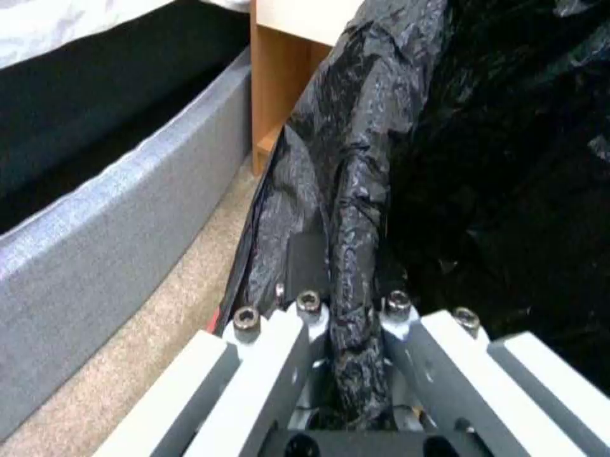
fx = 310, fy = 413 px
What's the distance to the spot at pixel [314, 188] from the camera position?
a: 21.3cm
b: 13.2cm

b: 13.2cm

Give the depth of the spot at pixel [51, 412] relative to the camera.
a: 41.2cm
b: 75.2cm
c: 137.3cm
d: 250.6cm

a: 41.2cm

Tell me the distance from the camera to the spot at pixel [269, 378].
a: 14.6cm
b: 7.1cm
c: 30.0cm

b: 7.1cm

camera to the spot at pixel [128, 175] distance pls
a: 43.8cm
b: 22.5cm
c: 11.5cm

a: 43.8cm

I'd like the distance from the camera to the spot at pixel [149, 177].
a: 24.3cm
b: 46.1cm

b: 46.1cm

